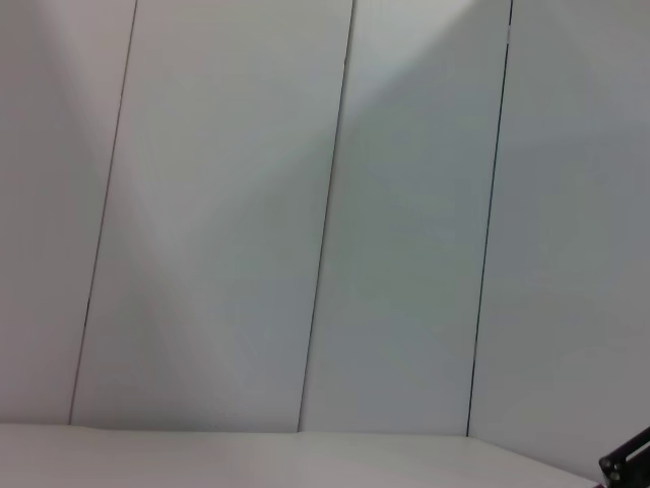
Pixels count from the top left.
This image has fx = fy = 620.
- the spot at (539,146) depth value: 121.9 cm
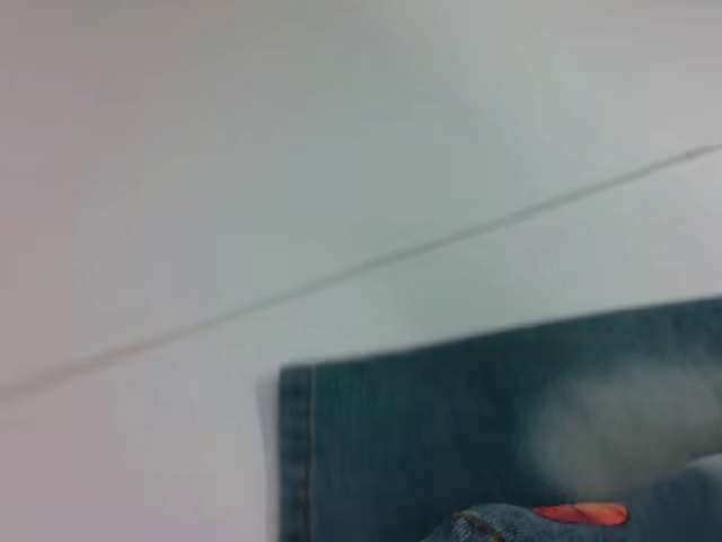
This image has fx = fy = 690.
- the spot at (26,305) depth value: 39.8 cm
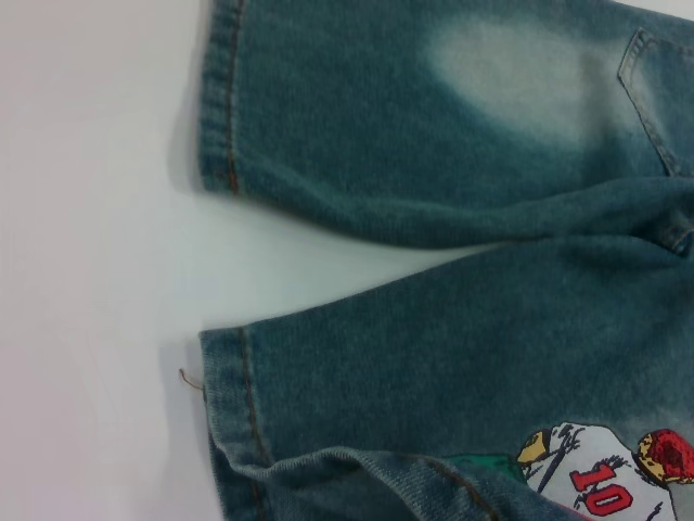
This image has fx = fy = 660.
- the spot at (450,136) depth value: 35.0 cm
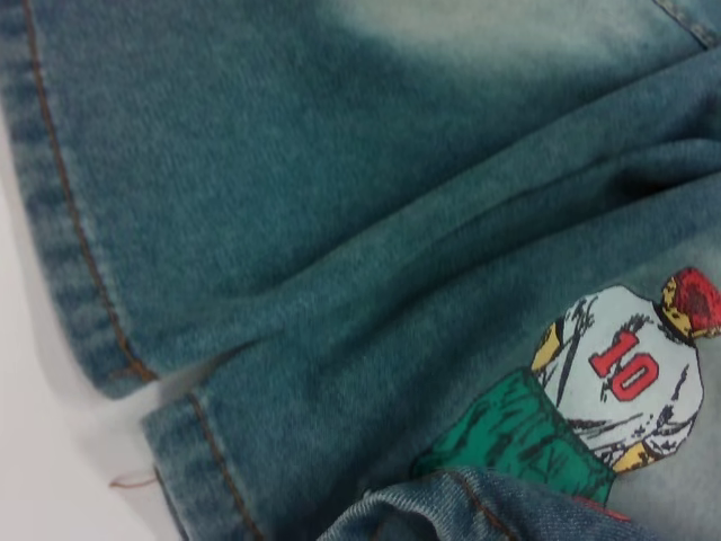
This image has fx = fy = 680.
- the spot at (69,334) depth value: 20.3 cm
